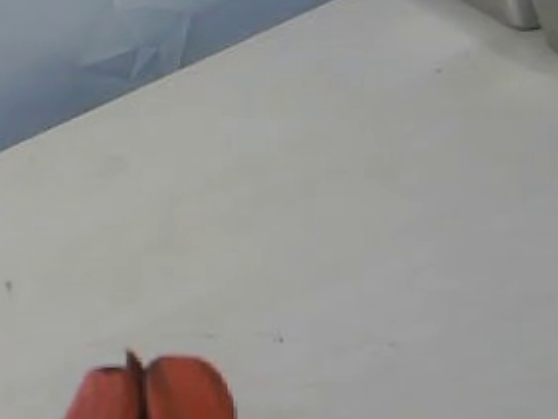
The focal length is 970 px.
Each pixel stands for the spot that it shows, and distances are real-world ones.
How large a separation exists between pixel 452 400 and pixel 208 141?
0.817ft

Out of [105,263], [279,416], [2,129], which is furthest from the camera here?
[2,129]

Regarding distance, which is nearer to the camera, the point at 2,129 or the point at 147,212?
the point at 147,212

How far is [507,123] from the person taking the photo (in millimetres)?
495

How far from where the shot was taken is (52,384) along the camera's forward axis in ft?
1.43

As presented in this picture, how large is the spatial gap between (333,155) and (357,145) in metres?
0.01

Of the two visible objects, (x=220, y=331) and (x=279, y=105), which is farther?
(x=279, y=105)

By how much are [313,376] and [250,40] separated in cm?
32.5

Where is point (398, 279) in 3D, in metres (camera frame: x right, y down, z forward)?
(0.050, 0.030, 0.427)

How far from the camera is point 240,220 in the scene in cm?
49.4

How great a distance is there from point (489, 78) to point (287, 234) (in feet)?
0.48

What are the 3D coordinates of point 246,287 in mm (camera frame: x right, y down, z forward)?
(-15, 36, 450)

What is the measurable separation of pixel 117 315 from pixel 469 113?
0.672 ft

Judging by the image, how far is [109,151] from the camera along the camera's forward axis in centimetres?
59.3

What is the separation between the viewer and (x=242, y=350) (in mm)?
418

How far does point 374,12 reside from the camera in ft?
2.08

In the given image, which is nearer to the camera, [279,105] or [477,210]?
[477,210]

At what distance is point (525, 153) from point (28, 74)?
346 mm

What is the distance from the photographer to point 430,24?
0.60m

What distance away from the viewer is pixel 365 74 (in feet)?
1.89

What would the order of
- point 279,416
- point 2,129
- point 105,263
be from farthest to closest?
point 2,129
point 105,263
point 279,416

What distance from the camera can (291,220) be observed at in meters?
0.48

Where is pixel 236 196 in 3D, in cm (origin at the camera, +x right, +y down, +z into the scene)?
(-2.2, -0.7, 51.3)
